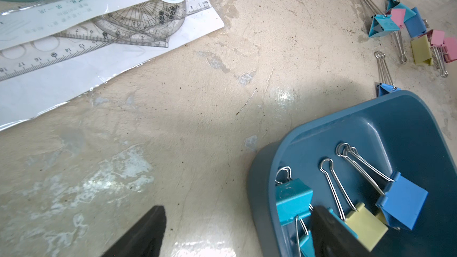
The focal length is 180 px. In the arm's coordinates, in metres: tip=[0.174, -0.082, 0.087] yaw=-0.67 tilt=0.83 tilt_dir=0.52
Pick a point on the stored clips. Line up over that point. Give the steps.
Stored clips: at (404, 201)
Spot straight below the gripper: (212, 197)
Offset right in the image ≈ 0.203 m
Offset up in the image ≈ -0.010 m
Image right, in the arm's axes = (cos(yaw), sin(yaw)) = (cos(-0.67), sin(-0.67)) = (0.784, -0.621)
Image up, in the arm's axes = (-sin(yaw), cos(yaw)) = (0.621, 0.784)
Move = offset right × image right + offset up × image up = 0.203 × (0.784, -0.621) + (-0.010) × (0.621, 0.784) = (0.153, -0.134) m
New position = tip + move = (0.174, -0.082) + (0.153, -0.134) = (0.327, -0.216) m
Length of the move = √(0.153² + (-0.134)²) = 0.203 m
Lined up before the move (within 0.02 m)? 0.203 ≥ 0.02, so no
